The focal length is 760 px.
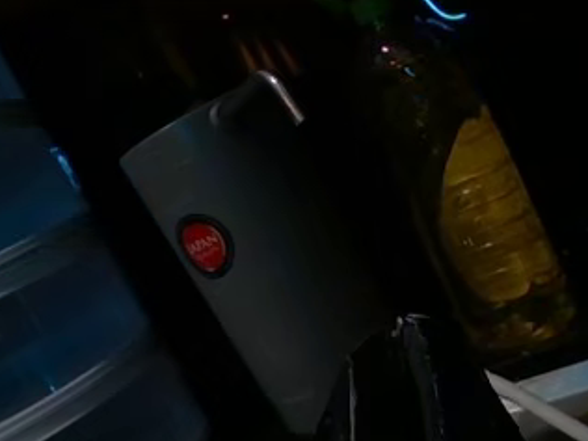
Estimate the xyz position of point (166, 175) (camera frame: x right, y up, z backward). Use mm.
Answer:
(-87, 31, -527)

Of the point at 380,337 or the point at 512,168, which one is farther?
the point at 512,168

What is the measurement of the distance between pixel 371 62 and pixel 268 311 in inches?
7.37

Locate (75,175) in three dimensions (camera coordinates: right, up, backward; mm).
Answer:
(-188, 39, -664)

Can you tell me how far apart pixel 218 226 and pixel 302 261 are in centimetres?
6.2

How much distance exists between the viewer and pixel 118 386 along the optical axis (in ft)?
1.844

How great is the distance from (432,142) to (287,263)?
5.18 inches

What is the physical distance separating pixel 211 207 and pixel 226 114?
66mm

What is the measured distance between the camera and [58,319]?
676 millimetres

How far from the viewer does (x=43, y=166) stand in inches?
25.54

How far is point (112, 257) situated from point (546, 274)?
36.2 cm

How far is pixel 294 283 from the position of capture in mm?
524

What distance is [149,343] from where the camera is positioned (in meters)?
0.614

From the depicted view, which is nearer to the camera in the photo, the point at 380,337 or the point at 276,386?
the point at 380,337

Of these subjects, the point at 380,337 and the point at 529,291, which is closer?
the point at 380,337

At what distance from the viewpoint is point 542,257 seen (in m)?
0.512

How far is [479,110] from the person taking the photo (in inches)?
19.82

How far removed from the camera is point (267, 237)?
1.703ft

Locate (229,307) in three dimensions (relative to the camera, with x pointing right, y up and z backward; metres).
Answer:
(-0.046, -0.062, -0.546)

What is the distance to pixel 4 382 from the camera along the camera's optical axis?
0.678 metres

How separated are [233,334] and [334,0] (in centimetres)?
24.7
